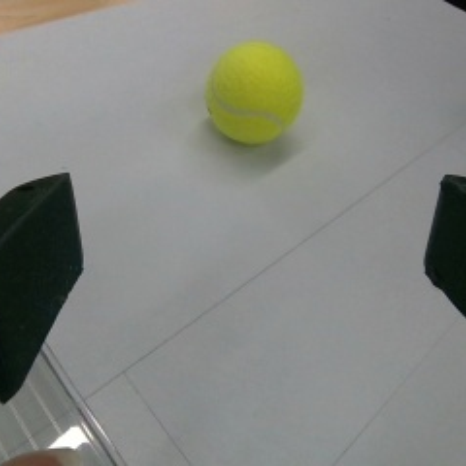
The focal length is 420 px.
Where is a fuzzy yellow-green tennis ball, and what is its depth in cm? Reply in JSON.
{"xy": [253, 92], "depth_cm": 26.1}
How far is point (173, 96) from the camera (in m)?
0.332
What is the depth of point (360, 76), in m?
0.388
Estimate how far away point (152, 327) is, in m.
0.213
